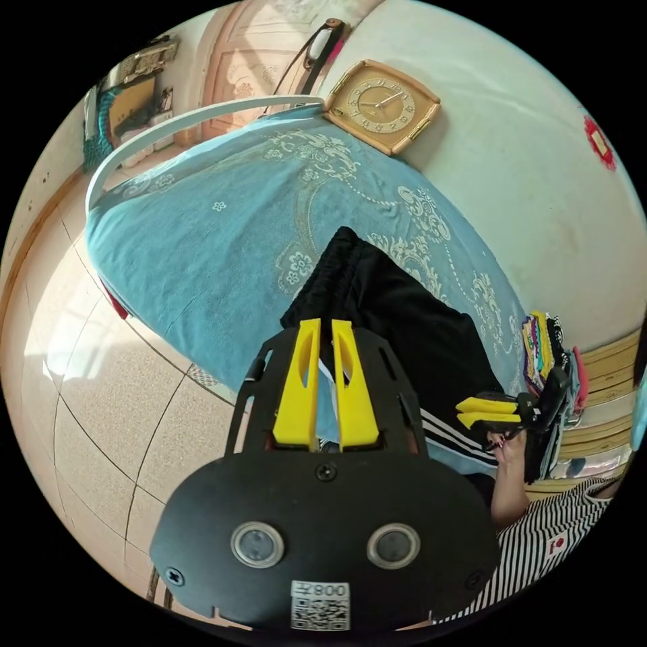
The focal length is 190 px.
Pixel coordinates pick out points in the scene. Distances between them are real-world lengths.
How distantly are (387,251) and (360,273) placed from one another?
19.8 cm

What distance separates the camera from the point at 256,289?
0.299 m

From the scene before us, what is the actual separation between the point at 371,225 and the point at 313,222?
174 millimetres

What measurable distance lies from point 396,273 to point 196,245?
1.292 ft

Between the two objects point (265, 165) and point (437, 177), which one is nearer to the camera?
point (265, 165)

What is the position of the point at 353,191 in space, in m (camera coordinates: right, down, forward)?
(0.082, -0.414, 0.473)

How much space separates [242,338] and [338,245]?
0.230 meters

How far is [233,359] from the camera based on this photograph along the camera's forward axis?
26.5 cm

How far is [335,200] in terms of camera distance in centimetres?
43.3

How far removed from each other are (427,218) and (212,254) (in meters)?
0.745

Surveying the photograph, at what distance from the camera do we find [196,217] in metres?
0.280

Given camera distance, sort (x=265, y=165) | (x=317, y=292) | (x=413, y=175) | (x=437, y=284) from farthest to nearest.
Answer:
1. (x=413, y=175)
2. (x=437, y=284)
3. (x=265, y=165)
4. (x=317, y=292)

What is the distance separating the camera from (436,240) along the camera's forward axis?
1.911 feet

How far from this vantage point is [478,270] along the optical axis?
0.684 meters

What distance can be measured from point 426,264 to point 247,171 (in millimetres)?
568

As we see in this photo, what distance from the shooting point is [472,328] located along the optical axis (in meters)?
0.480

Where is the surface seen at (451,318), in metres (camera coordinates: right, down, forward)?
(0.343, -0.032, 0.450)

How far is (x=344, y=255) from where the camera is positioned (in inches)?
12.64

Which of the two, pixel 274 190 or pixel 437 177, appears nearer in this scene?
pixel 274 190

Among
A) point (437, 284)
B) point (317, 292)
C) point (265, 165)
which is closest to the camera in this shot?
point (317, 292)

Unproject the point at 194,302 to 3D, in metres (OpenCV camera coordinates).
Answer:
(-0.206, -0.043, 0.254)

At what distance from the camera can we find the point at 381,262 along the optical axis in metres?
0.341
